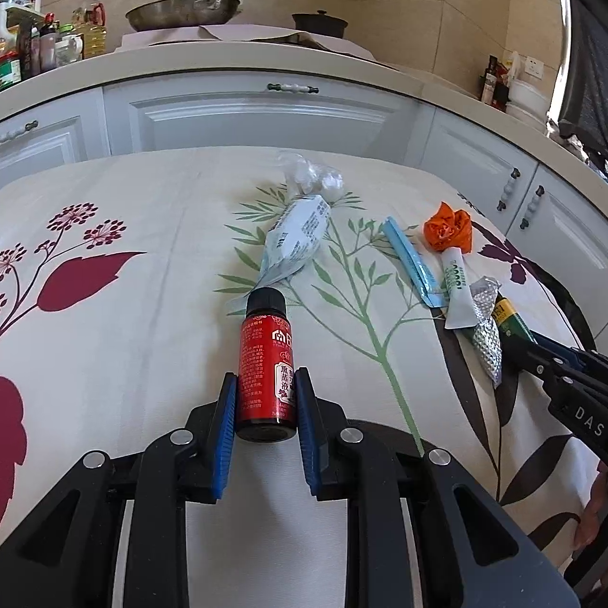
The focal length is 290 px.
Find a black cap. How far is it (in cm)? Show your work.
Pixel: (266, 302)
Opposite edges: (247, 302), (285, 302)
Size in pixels = 285 - 247 = 38 px
True size ≈ 1.8 cm
Depth = focal length * true size / size in pixels = 290 * 1.8 / 38 = 13.7 cm
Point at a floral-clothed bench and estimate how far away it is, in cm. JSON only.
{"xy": [119, 322], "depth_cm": 15.2}
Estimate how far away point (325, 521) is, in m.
0.093
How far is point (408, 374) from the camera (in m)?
0.143
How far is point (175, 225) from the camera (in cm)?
22.0
